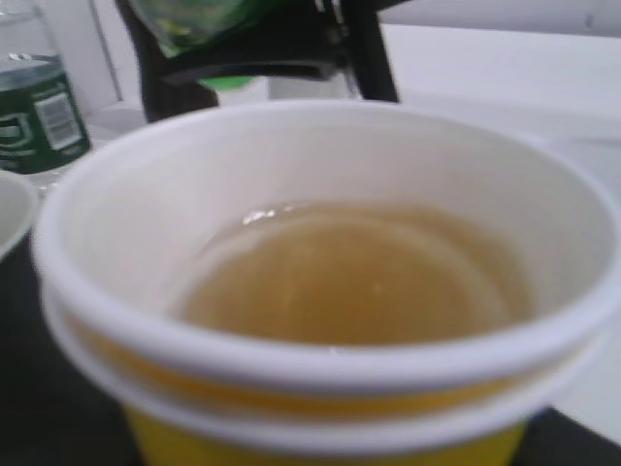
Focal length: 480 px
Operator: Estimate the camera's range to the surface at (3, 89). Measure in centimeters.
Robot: 27.3
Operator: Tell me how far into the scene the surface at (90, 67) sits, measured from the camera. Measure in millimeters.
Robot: 428
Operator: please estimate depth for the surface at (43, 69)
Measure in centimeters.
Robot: 28.4
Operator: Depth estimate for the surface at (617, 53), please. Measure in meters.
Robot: 0.489
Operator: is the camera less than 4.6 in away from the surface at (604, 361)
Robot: No.
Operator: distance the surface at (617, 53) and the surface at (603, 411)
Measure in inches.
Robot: 17.8
